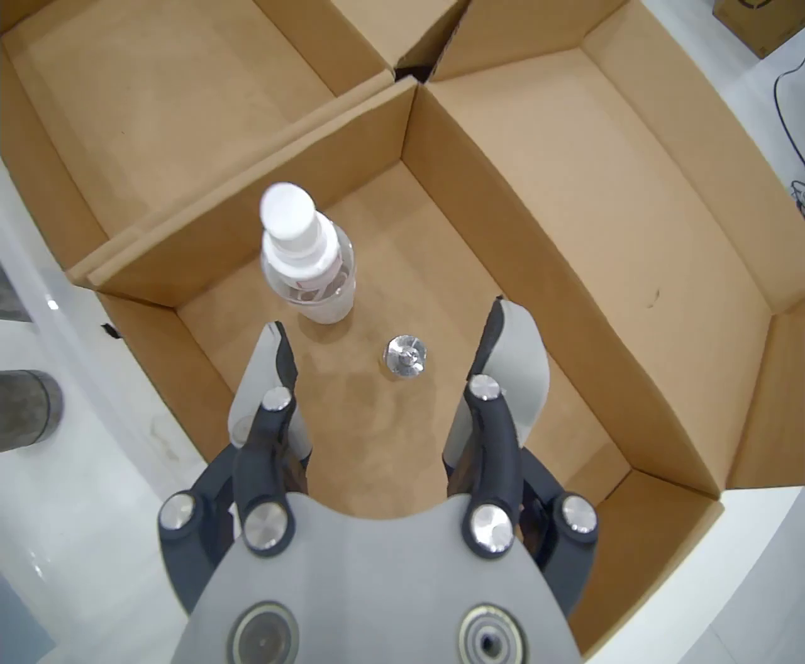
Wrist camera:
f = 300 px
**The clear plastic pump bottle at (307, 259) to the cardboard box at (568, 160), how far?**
About 7.6in.

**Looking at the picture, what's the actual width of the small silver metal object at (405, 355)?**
About 1.0in.

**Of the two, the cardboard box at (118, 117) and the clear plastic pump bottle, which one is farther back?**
The cardboard box.

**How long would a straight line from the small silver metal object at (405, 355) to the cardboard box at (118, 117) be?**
About 11.2in.

